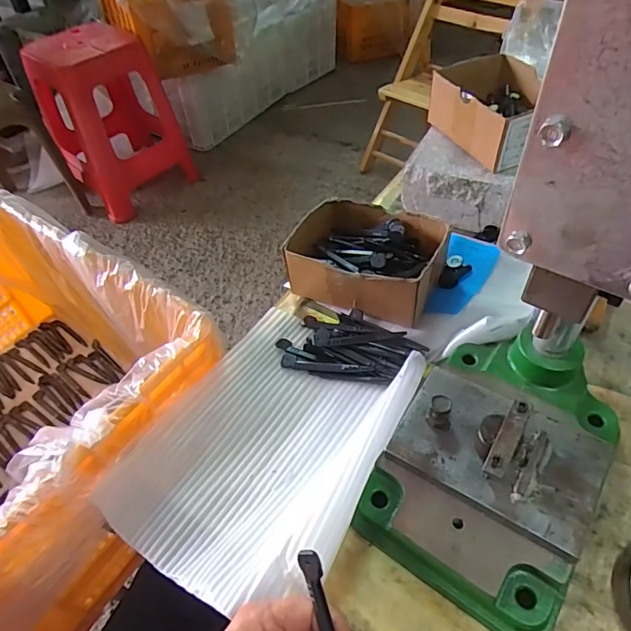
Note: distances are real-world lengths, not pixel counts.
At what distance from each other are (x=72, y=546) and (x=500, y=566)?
348mm

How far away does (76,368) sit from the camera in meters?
0.776

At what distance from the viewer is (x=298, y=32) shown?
1959 mm

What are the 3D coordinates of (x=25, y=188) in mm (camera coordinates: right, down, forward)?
(-1075, -472, 1759)

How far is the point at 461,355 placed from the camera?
1.550 feet

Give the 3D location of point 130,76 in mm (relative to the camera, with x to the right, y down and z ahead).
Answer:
(-581, -748, 1485)

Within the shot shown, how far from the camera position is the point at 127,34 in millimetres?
1401

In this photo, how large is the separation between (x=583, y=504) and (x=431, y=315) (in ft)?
0.799

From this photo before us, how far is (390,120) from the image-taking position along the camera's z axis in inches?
63.61

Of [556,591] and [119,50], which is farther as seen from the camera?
[119,50]

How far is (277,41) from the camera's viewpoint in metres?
1.917

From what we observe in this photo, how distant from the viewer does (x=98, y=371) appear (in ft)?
2.602

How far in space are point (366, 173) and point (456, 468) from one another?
1467 millimetres

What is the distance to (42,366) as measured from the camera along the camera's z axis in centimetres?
78.5

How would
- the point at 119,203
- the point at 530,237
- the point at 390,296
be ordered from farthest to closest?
the point at 119,203, the point at 390,296, the point at 530,237

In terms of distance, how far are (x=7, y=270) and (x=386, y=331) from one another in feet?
2.023

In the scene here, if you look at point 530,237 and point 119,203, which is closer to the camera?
point 530,237

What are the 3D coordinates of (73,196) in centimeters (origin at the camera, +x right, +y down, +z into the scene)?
(-80.7, -39.7, 158.0)

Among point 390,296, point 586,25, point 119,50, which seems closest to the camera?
point 586,25

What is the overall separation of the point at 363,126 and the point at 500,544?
1756 millimetres

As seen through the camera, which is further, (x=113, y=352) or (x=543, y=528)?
(x=113, y=352)

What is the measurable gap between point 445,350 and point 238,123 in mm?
1658

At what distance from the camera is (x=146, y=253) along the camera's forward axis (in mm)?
1470
